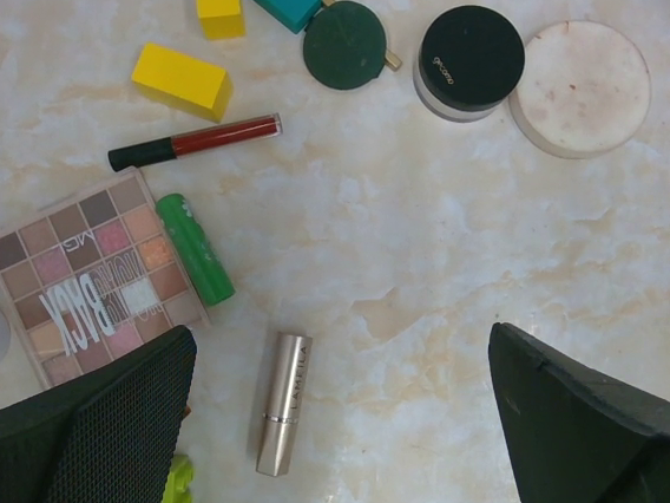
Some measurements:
If a vertical line swept across the image from right to left, which would it hit last: the black compact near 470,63 or the beige disc near 580,98? Answer: The black compact.
Is the beige disc near 580,98 more or less of a hazard to an arm working on the left side of the view than to one on the right? Answer: Less.
For someone opposite the camera, to bring the black compact closer to the green disc near 345,45, should I say move it to your right or left? Answer: Right.
